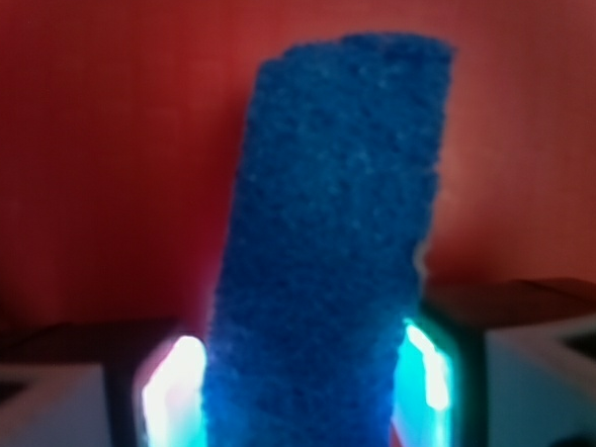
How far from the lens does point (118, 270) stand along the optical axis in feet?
0.234

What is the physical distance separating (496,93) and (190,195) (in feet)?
0.238

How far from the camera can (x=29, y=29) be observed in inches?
2.51

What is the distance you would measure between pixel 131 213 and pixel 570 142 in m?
0.104

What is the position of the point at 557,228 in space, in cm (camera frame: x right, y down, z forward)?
(6.4, 0.1, 7.9)

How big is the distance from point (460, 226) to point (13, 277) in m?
0.102

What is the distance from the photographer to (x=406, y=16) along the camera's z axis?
0.071 metres

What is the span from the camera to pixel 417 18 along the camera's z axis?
7.1 centimetres

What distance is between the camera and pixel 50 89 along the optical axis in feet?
0.216

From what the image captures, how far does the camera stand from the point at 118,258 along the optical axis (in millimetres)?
71

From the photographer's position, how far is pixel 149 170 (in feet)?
0.229

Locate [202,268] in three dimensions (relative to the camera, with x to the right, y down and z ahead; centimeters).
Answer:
(-2.1, 1.0, 7.3)

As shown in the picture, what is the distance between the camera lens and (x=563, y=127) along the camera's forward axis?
0.077 metres

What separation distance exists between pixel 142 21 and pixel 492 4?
0.256ft

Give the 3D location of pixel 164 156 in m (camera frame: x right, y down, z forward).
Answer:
(-0.028, -0.014, 0.070)

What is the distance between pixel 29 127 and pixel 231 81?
44 mm

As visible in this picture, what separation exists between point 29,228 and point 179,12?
5.7cm

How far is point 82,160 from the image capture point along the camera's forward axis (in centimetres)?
6.8
